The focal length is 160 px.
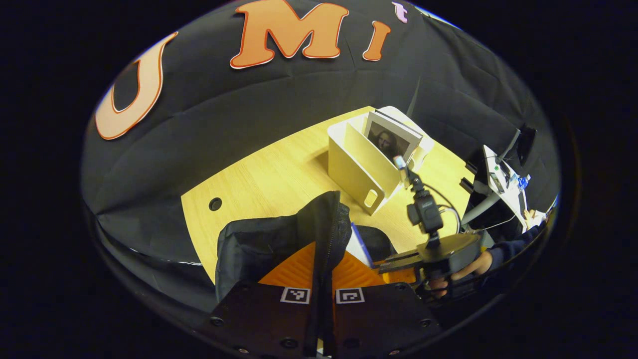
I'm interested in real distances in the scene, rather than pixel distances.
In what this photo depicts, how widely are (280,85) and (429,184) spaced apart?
0.653 meters

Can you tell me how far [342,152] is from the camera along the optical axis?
390 mm

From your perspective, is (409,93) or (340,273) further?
(409,93)

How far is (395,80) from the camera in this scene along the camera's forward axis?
686 millimetres

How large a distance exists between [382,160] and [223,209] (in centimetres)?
51.6

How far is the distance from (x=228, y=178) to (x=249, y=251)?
0.355m

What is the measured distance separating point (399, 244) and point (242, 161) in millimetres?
648

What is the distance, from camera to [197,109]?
30.3 cm

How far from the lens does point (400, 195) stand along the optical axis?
0.490 m

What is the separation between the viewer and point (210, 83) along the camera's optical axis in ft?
0.863

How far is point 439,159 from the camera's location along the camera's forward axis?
0.561 meters

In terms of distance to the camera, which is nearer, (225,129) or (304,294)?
(304,294)

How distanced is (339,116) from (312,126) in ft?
0.524

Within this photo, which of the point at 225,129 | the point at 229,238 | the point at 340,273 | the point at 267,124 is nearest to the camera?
the point at 340,273

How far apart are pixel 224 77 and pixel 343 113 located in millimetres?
602

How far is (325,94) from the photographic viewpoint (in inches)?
21.88

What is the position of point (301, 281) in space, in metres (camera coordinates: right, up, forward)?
(-0.010, -0.068, 0.080)

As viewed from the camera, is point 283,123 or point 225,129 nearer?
point 225,129

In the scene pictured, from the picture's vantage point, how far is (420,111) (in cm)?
87.8

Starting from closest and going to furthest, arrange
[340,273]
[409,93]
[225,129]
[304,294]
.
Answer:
[304,294] → [340,273] → [225,129] → [409,93]

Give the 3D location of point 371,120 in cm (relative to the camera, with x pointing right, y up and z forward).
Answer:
(15.0, 20.1, 40.0)

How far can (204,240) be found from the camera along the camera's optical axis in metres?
0.381

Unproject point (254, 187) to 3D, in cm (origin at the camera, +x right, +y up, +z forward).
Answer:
(-21.5, -1.7, 50.9)
